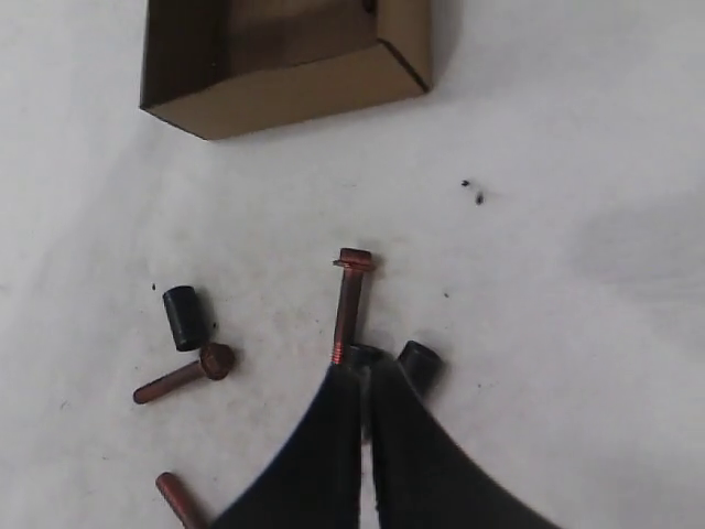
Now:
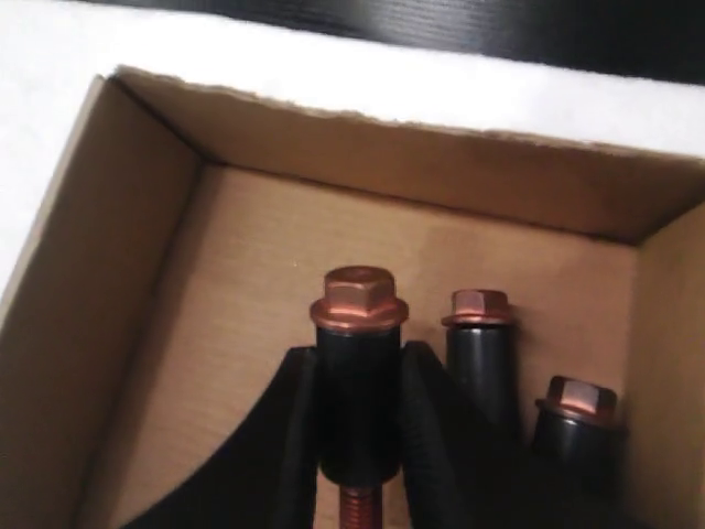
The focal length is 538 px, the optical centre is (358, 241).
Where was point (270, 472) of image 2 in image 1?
on the gripper
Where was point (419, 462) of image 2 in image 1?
on the gripper
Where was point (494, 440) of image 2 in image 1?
on the gripper
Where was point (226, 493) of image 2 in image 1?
on the gripper
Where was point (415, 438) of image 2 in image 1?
on the gripper
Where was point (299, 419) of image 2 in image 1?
on the gripper
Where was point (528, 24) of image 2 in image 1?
out of view
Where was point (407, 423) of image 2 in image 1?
on the gripper
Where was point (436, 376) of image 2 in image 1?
on the gripper
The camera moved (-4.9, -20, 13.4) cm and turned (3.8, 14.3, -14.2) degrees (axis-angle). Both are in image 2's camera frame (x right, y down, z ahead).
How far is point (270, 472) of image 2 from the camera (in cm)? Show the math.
In image 1: it moves with the camera, so can't triangulate
Depth ≈ 7.7 cm
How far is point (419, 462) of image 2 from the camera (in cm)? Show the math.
In image 1: it moves with the camera, so can't triangulate
Depth ≈ 8.9 cm
